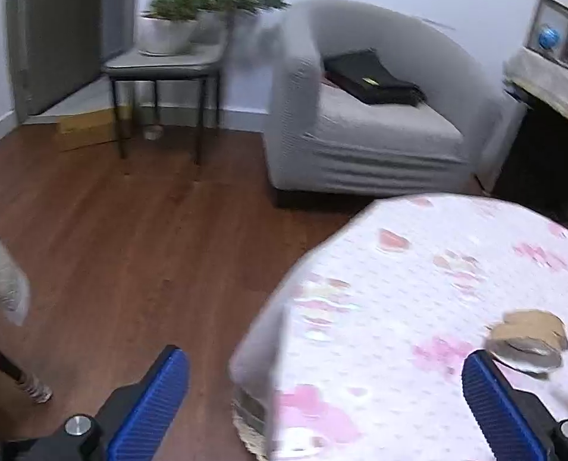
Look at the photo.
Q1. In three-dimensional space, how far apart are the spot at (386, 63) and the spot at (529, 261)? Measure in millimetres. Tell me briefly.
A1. It's about 1186 mm.

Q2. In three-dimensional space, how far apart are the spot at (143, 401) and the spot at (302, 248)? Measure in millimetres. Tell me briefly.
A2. It's about 1000 mm.

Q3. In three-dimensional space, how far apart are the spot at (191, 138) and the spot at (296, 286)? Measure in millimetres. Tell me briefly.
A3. It's about 1451 mm.

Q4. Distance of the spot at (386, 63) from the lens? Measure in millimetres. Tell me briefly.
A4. Roughly 1276 mm.

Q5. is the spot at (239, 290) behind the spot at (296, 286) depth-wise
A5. Yes

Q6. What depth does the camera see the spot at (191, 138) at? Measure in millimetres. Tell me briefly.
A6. 1582 mm or so.

